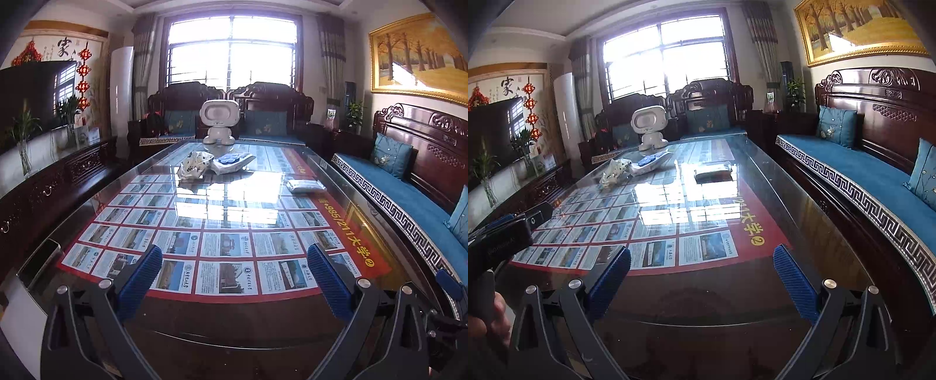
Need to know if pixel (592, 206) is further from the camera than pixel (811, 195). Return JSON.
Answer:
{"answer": false}
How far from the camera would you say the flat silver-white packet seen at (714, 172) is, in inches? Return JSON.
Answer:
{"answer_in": 22.5}
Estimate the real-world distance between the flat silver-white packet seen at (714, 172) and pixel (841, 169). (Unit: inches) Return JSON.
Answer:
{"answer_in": 26.7}
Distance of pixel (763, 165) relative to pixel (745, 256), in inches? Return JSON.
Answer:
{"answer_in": 17.1}
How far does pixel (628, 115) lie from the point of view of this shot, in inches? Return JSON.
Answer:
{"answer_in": 82.1}
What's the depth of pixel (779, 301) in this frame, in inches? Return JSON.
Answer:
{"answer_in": 7.4}
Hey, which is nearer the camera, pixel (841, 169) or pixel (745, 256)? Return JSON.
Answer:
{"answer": "pixel (745, 256)"}
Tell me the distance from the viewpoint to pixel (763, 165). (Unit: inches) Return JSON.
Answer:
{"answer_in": 24.5}
